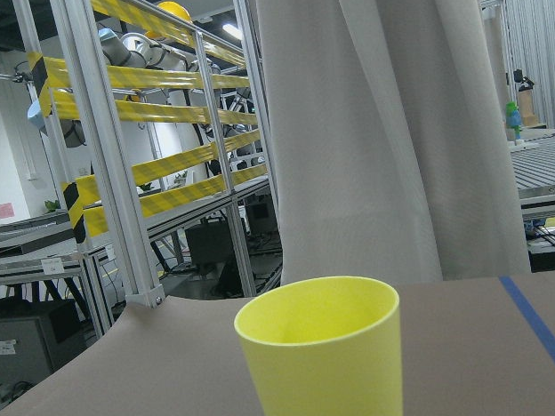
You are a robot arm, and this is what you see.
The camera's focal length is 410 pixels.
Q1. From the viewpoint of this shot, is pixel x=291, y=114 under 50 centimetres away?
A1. No.

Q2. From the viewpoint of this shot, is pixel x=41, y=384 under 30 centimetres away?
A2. No.

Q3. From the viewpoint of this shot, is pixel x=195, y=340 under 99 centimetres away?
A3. Yes.

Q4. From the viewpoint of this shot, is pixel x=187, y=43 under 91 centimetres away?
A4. No.

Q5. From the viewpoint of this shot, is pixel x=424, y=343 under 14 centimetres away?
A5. No.

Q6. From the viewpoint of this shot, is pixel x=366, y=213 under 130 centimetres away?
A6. Yes.

